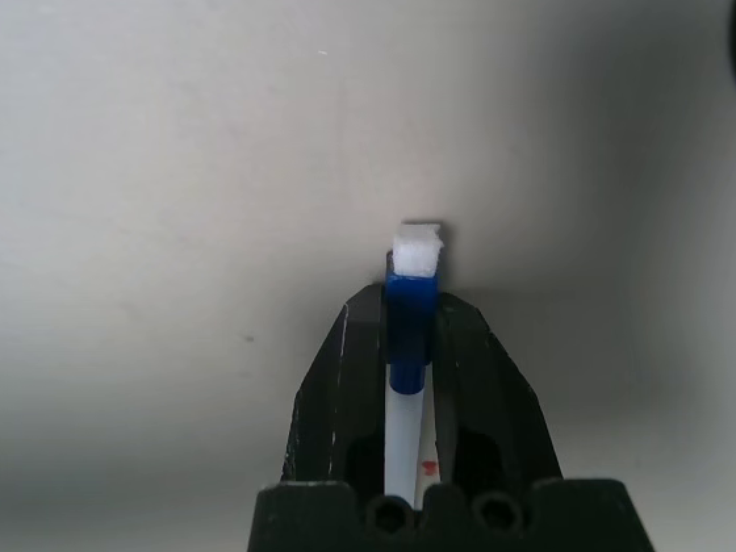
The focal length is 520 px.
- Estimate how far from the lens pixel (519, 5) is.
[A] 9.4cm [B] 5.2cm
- A
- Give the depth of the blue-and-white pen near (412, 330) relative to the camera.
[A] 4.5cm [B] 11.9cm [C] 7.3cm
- B
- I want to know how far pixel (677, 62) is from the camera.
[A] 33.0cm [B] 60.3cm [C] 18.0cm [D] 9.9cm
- D
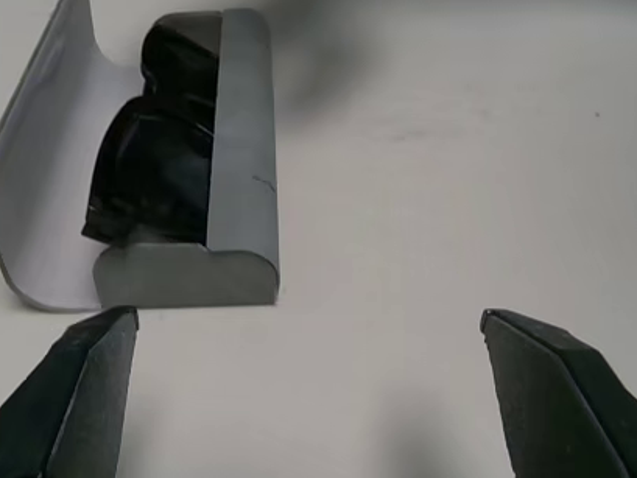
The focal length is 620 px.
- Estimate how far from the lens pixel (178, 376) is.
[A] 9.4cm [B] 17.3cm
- B
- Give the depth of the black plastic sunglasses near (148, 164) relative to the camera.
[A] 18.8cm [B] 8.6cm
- A
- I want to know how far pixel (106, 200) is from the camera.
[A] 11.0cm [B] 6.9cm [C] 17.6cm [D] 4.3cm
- C
